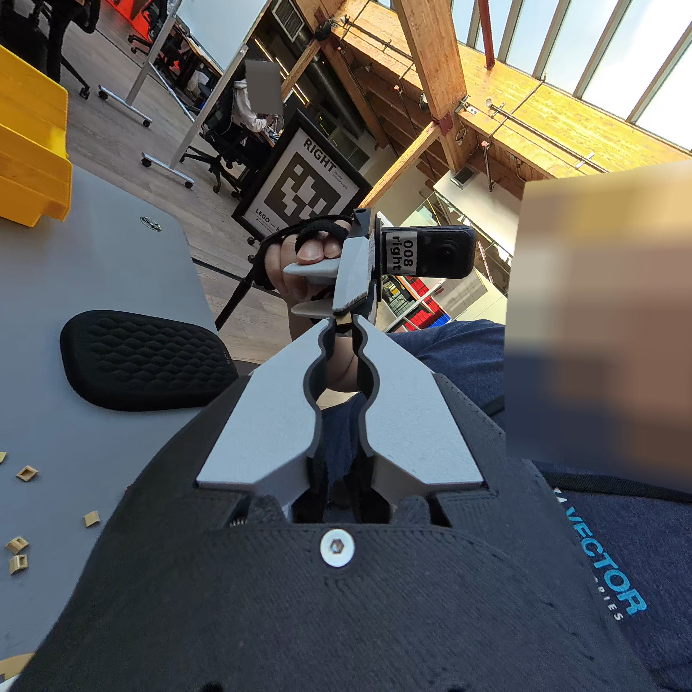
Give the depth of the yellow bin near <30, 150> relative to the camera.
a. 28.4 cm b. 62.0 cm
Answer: a
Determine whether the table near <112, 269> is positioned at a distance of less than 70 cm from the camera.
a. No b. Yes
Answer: b
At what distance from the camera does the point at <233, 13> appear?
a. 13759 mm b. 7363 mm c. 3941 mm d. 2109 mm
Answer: d
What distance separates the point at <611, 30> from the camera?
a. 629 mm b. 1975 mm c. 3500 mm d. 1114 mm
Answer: c
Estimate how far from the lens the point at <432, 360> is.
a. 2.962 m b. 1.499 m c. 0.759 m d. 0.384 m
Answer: d
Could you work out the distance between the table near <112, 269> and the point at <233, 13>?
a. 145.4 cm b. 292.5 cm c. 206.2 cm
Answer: b
